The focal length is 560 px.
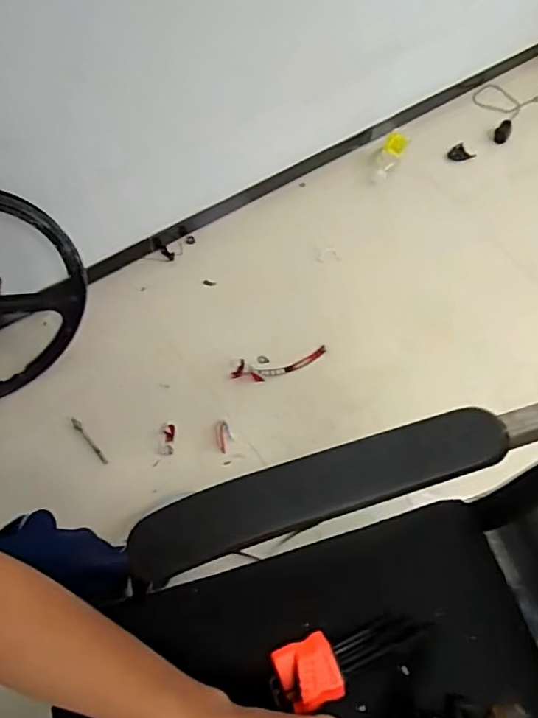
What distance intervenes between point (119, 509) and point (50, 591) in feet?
2.083

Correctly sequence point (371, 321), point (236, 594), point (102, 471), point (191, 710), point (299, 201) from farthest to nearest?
1. point (299, 201)
2. point (371, 321)
3. point (102, 471)
4. point (236, 594)
5. point (191, 710)

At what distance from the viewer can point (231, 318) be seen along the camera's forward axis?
1195 mm

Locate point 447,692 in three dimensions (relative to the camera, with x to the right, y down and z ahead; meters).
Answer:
(0.163, 0.304, 0.508)

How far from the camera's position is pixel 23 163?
95.1 cm

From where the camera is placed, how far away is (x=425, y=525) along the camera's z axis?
57.3cm

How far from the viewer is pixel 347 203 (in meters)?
1.349

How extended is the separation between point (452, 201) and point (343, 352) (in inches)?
19.47

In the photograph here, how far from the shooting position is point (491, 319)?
1148mm

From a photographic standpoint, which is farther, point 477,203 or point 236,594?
point 477,203

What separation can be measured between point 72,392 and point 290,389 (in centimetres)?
42.4

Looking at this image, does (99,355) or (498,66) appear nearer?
(99,355)

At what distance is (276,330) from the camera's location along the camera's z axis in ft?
3.881

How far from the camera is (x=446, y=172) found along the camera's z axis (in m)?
1.405

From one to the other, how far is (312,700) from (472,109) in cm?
151.9

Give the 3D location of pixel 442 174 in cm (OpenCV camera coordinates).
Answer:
(43.3, -46.1, 139.2)

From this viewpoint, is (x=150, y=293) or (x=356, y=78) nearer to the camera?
(x=356, y=78)

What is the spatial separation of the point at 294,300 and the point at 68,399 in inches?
19.91

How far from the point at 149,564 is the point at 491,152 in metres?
1.455

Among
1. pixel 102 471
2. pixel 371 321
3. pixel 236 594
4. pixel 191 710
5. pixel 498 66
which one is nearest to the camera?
pixel 191 710

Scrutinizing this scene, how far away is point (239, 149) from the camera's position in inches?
43.15

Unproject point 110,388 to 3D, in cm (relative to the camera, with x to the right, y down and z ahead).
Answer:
(-31.1, 5.7, 109.7)

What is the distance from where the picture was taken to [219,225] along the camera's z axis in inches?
50.86
